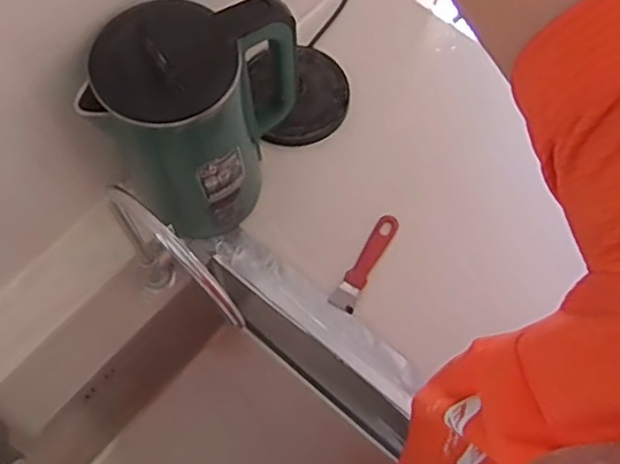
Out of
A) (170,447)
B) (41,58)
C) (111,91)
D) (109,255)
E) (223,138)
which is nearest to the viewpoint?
(111,91)

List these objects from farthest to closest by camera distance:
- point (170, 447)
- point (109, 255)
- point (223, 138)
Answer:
point (170, 447) → point (109, 255) → point (223, 138)

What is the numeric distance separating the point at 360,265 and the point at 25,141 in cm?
38.7

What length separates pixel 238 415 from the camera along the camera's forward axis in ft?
4.465

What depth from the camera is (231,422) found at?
135.5 cm

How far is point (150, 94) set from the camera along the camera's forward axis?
1.803ft

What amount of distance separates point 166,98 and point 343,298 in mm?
291

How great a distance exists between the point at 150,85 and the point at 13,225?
0.273 meters

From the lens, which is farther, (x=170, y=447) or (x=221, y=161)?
(x=170, y=447)

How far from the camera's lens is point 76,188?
73.8 cm

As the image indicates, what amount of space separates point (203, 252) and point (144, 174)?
123mm

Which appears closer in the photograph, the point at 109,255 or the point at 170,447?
the point at 109,255

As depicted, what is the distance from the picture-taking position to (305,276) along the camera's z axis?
0.726m

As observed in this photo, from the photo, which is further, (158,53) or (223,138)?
(223,138)

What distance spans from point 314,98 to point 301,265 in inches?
8.29

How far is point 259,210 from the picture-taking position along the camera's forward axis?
765mm

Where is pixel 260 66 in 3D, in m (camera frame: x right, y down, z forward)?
(-0.051, -0.172, 0.675)

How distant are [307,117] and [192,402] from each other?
76.9 centimetres

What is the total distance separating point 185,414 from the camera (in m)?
1.327

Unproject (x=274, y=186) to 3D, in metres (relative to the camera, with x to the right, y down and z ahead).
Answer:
(-0.042, -0.054, 0.774)

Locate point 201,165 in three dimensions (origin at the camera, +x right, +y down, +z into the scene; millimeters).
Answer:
(-104, -63, 626)

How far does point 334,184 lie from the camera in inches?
30.96

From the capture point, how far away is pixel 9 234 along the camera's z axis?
0.710 meters
